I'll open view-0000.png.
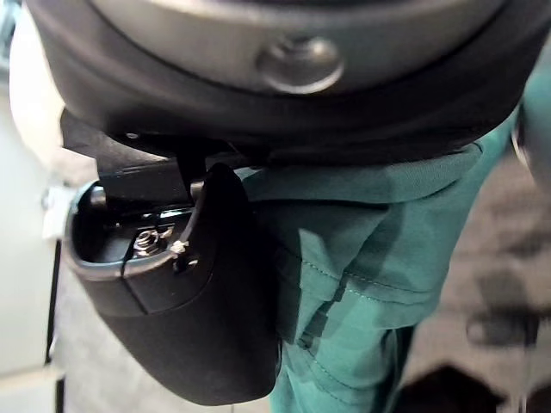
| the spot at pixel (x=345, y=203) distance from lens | 8.4 cm |
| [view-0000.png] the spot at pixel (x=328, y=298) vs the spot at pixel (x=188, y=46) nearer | The spot at pixel (x=188, y=46) |
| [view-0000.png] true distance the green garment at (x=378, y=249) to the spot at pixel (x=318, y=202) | 2.7 cm |
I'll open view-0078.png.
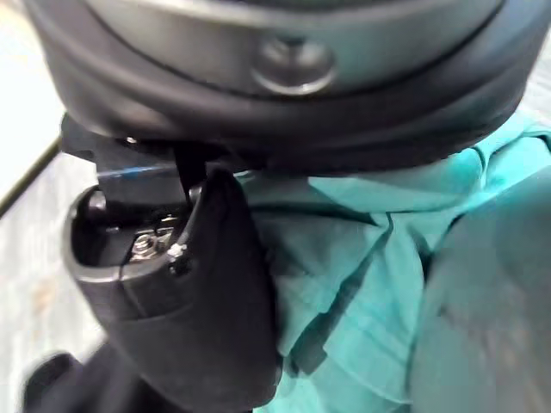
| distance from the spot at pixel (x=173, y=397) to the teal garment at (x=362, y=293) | 6.3 cm |
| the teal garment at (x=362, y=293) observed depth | 8.8 cm |
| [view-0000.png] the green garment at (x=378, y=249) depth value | 9.0 cm |
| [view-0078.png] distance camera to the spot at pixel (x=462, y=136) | 6.1 cm |
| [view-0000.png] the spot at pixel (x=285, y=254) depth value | 9.0 cm |
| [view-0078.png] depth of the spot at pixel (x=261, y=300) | 7.5 cm |
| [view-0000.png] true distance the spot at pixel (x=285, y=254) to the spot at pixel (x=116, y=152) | 5.7 cm |
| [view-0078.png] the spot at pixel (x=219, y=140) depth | 5.9 cm |
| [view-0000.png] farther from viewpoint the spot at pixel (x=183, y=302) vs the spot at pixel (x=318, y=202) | The spot at pixel (x=318, y=202) |
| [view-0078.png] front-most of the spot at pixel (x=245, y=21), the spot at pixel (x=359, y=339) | The spot at pixel (x=245, y=21) |
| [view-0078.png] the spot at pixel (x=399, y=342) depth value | 8.2 cm |
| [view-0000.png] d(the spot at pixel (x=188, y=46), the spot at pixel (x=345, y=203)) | 6.0 cm |
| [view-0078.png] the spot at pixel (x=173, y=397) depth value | 6.8 cm |
